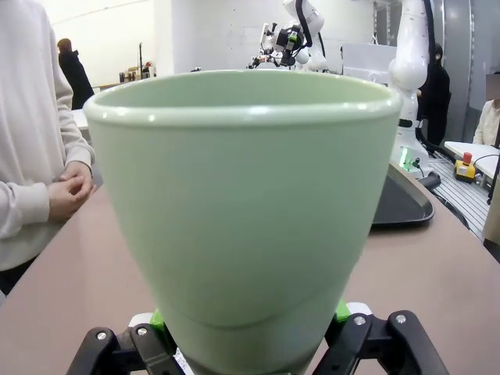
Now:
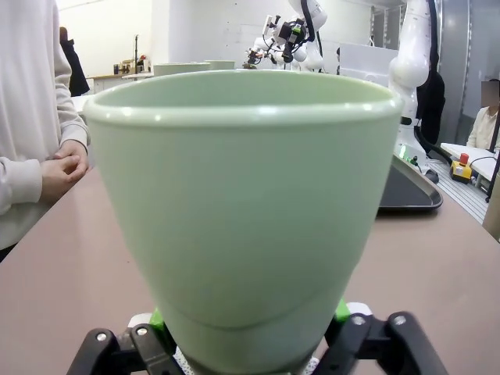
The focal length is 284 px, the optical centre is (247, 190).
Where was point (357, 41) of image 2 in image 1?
[361, 37]
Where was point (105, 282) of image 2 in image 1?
[108, 303]
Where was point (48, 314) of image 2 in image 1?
[59, 333]
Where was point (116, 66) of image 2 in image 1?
[122, 74]
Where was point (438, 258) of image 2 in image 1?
[424, 274]
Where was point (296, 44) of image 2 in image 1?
[294, 51]
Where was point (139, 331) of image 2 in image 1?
on the gripper
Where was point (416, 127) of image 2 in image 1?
[417, 129]
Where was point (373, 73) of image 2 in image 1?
[376, 71]
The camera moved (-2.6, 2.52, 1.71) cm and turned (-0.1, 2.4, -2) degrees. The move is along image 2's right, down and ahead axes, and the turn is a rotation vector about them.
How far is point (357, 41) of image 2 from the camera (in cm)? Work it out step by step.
Same point in image 1: (361, 37)
Lens distortion: too large to triangulate
Depth by eye ≈ 448.9 cm
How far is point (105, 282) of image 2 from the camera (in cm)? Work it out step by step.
Same point in image 1: (108, 303)
Lens distortion: too large to triangulate
Depth by eye ≈ 21.1 cm
